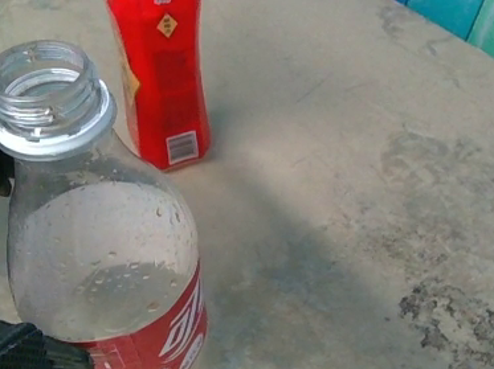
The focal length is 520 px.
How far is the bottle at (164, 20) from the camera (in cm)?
33.6
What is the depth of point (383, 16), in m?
0.628
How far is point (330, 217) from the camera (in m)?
0.425
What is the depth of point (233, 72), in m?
0.536
